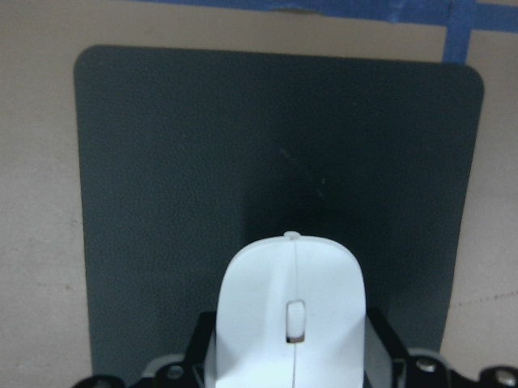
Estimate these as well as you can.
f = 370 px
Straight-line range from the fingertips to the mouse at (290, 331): 2.5 cm.
